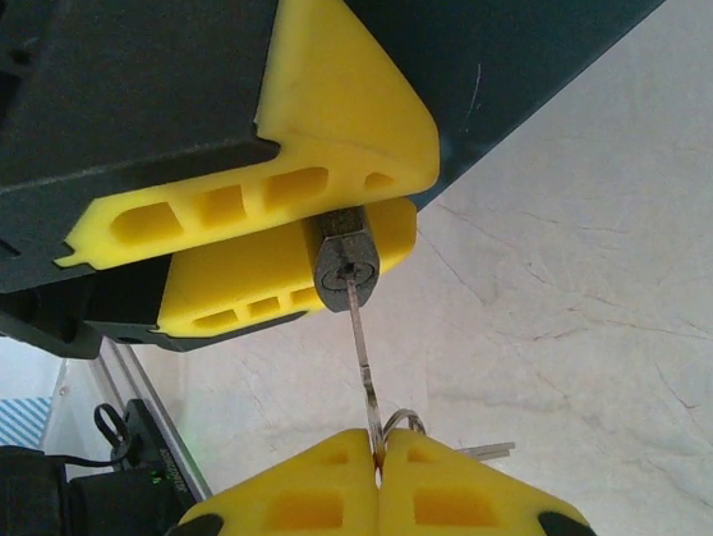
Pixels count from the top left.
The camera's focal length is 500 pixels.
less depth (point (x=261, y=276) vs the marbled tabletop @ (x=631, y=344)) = Point (x=261, y=276)
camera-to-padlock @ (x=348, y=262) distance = 4 inches
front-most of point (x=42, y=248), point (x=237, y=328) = Point (x=42, y=248)
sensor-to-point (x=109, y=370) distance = 20 inches
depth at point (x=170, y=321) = 4 inches
